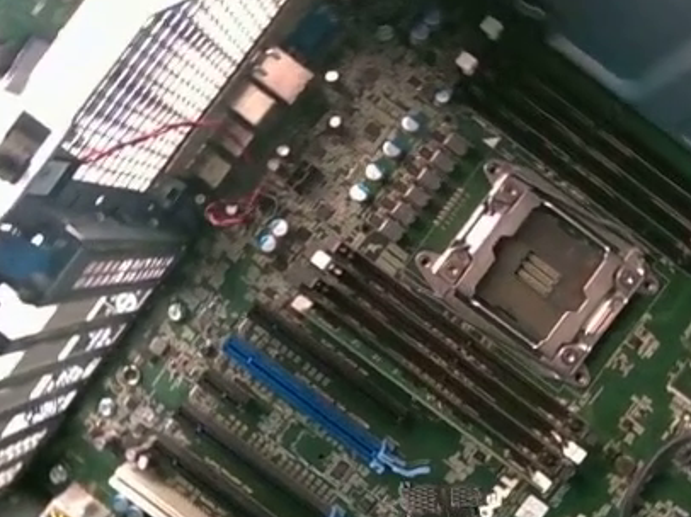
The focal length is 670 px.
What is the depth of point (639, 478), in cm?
31.9
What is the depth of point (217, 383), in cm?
32.1
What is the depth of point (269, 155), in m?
0.33
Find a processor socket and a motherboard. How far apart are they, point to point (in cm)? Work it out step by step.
Processor socket: at (550, 276), depth ≈ 32.7 cm
Motherboard: at (463, 276), depth ≈ 32.2 cm
Gap across the image ≈ 4.3 cm
Depth gap = 32.7 - 32.2 = 0.5 cm
Straight-line distance = √(gap across the image² + depth gap²) = √(4.3² + 0.5²) = 4.3 cm
